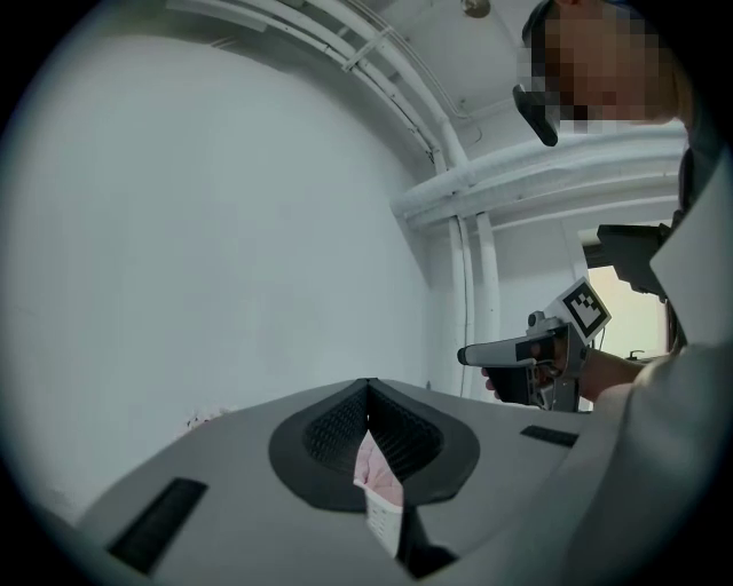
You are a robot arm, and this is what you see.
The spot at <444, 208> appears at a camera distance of 39.2 in.
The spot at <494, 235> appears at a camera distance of 41.0 in.
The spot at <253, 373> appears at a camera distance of 18.3 in.
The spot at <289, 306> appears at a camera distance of 22.8 in.
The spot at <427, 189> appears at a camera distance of 35.4 in.
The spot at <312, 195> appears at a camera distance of 26.6 in.
